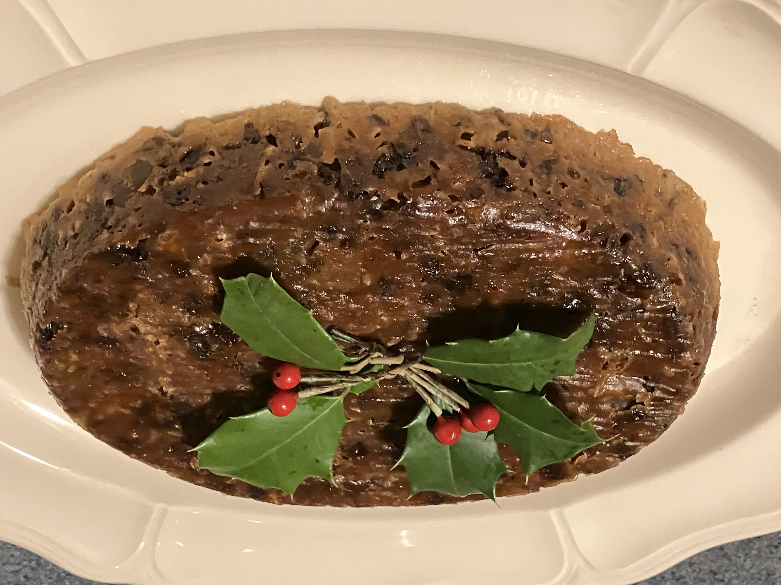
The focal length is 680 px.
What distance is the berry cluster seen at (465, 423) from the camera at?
20.4 cm
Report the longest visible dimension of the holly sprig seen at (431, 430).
11.3 cm
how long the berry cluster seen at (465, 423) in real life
2.0 cm
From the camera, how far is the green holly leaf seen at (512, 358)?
18.9 cm
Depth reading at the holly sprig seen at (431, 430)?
21.2 cm
